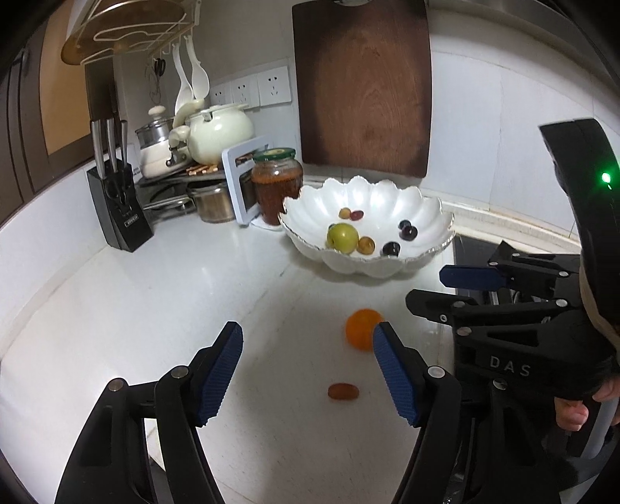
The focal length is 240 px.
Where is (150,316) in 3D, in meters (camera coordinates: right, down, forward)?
(-0.243, 0.083, 0.306)

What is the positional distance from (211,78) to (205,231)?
439mm

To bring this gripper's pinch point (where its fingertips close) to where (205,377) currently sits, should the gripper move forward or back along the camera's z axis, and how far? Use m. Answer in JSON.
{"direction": "back", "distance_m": 0.056}

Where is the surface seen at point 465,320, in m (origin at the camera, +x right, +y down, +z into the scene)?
(0.082, 0.029, 0.101)

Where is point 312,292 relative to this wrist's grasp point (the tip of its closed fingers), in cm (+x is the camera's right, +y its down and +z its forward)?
(0.8, 0.6, 19.4)

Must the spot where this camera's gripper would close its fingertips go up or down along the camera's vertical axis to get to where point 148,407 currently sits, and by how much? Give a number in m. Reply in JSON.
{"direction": "down", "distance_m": 0.018}

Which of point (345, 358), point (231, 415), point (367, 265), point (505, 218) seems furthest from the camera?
point (505, 218)

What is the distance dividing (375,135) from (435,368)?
43.8cm

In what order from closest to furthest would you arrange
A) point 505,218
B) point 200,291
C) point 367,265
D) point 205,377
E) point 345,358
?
point 205,377
point 345,358
point 367,265
point 200,291
point 505,218

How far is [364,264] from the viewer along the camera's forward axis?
27.8cm

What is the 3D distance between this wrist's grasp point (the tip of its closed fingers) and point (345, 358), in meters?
0.135

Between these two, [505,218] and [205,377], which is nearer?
[205,377]

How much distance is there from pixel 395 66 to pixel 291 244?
1.278ft

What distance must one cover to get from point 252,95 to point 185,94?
0.174m

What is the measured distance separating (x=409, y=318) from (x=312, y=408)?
0.159 m

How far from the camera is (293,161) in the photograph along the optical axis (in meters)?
0.429

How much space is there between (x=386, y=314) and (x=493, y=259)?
0.199m

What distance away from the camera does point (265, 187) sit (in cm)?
42.2

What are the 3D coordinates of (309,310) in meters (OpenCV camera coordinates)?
(0.002, 0.061, 0.300)

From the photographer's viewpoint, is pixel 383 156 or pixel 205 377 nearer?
pixel 205 377

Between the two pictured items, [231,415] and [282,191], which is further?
[282,191]

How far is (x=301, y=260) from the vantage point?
1.262ft

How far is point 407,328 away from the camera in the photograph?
26.1 cm

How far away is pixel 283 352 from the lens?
25.3 centimetres

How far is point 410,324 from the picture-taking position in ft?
0.870

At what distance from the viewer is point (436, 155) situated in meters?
0.391

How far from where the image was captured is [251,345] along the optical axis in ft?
0.866
